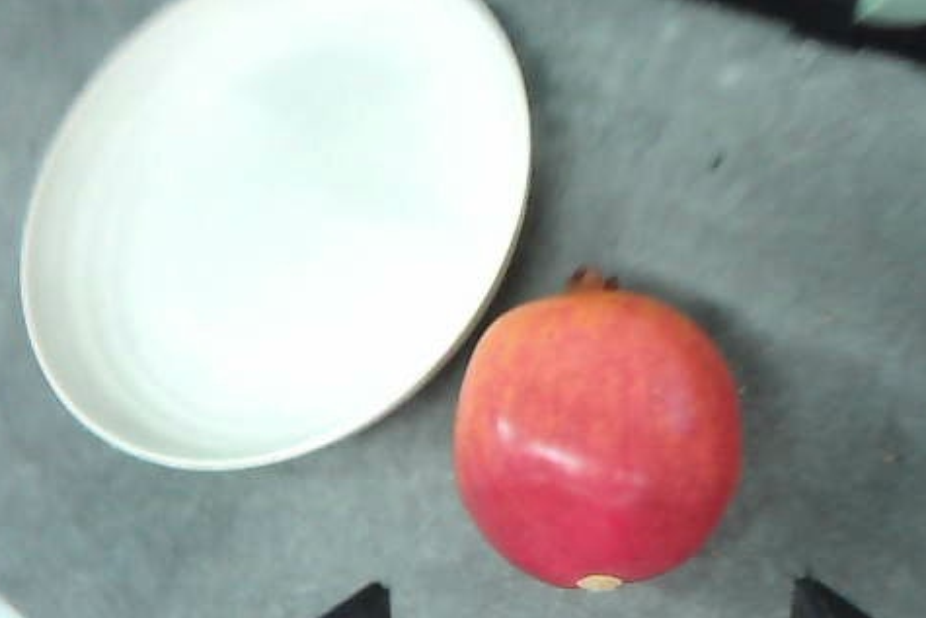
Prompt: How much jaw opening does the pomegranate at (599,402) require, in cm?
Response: Around 7.3 cm across.

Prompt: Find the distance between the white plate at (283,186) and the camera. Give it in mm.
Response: Somewhere near 336 mm.

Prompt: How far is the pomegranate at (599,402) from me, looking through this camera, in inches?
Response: The depth is 8.0 in.

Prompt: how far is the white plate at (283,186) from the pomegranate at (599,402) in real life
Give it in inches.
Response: Estimated: 7.7 in.

